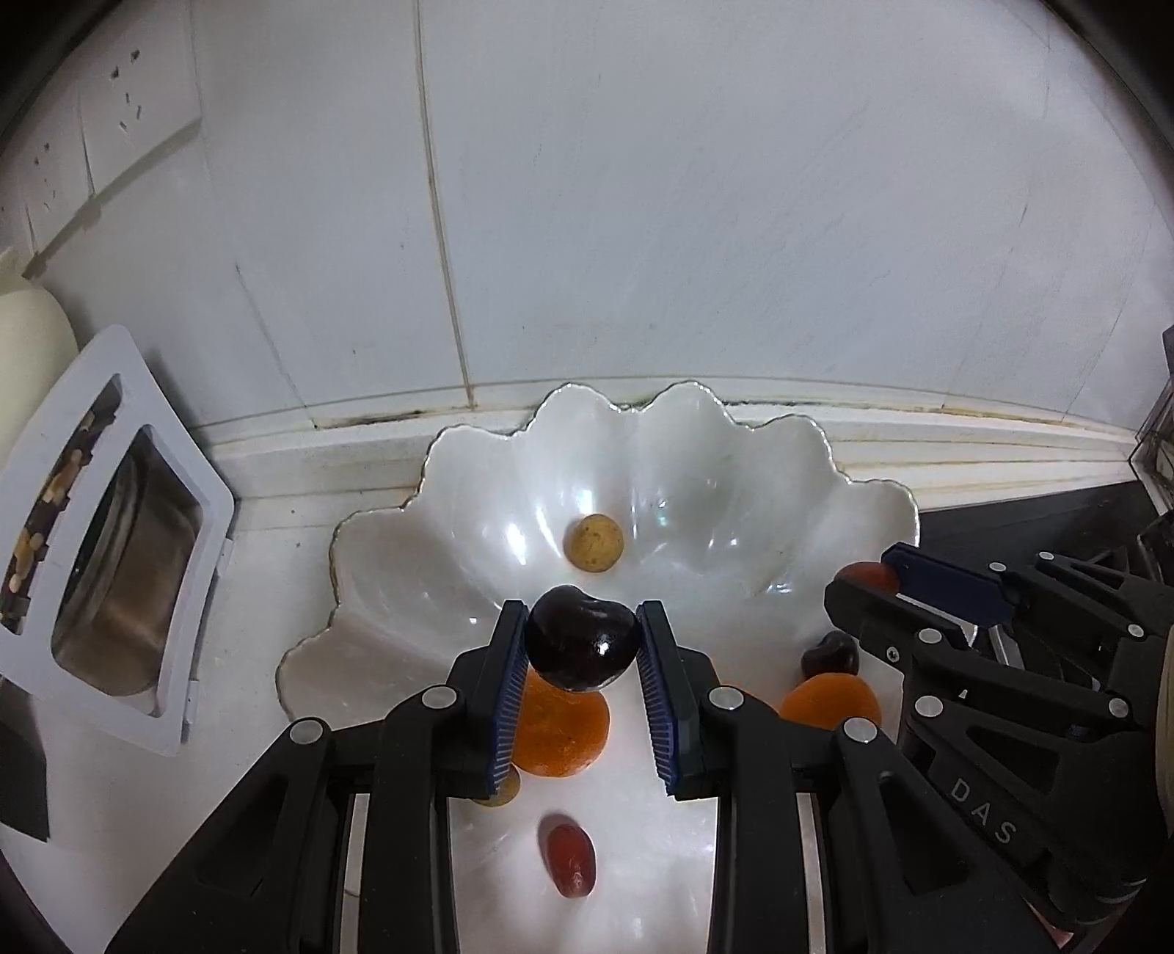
| true width of the dark cherry @ (580, 641) | 2.7cm. |
| far object the red oblong fruit @ (569, 846) vs the dark cherry @ (580, 641) | The red oblong fruit. |
| the white scalloped bowl depth from viewpoint | 23.0cm. |
